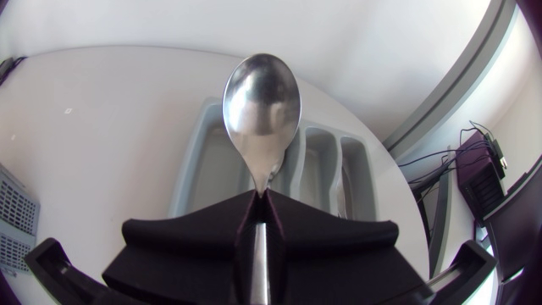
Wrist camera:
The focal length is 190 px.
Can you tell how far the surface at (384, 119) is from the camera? ~25.9 inches
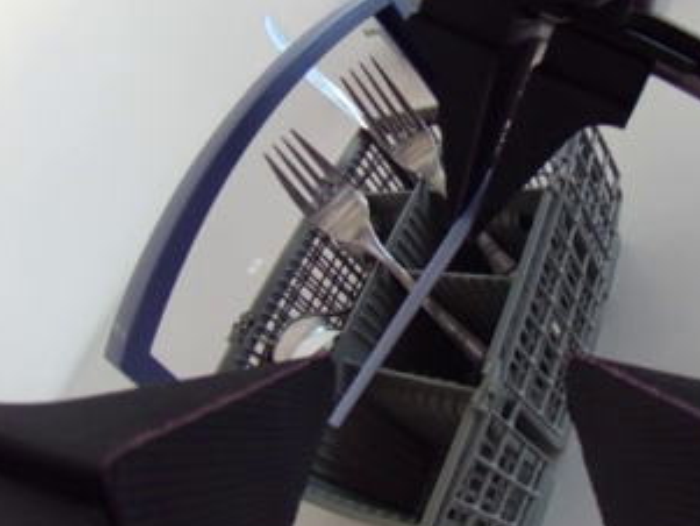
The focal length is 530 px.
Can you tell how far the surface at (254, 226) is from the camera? ~23.3 inches
